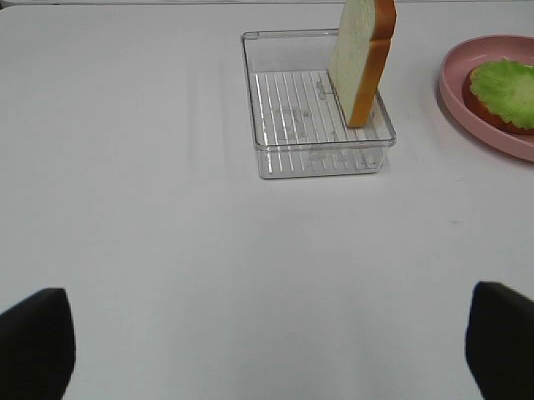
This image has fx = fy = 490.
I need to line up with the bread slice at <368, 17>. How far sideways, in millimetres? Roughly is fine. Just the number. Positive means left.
-97
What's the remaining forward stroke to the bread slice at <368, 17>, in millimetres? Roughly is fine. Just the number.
382
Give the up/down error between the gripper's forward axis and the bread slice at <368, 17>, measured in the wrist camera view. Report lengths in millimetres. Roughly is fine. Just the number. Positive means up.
+59
